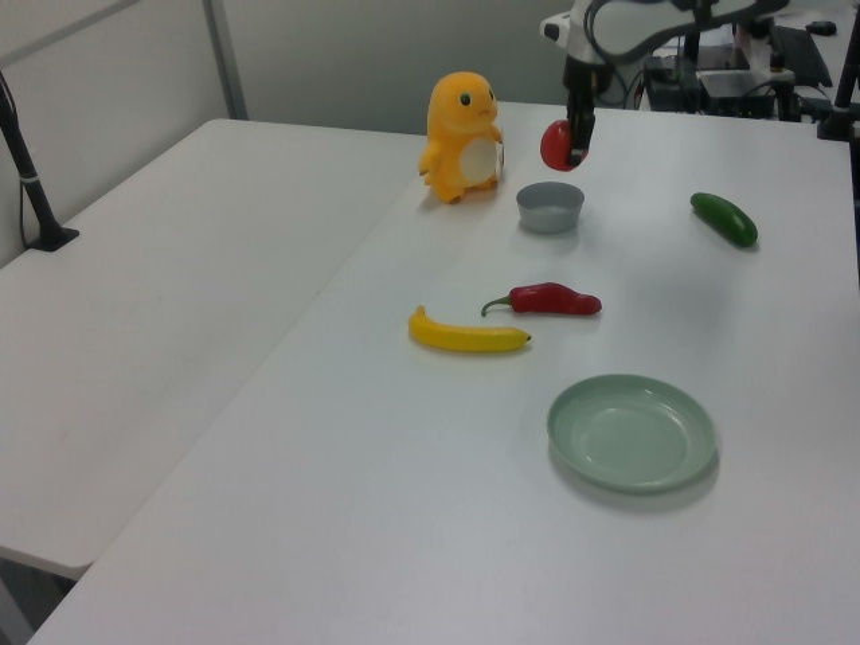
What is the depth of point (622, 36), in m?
1.05
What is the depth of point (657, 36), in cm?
103.9
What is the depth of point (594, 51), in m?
1.20
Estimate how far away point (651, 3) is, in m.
1.02
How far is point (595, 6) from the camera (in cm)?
107.5
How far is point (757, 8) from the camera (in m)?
0.96
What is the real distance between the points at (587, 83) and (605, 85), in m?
0.03
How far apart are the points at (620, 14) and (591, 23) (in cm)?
4.8
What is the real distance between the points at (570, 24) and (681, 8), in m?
0.23
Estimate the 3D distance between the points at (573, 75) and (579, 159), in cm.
13.8
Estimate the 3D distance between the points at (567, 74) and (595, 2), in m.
0.18
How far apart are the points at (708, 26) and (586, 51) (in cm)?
23.3
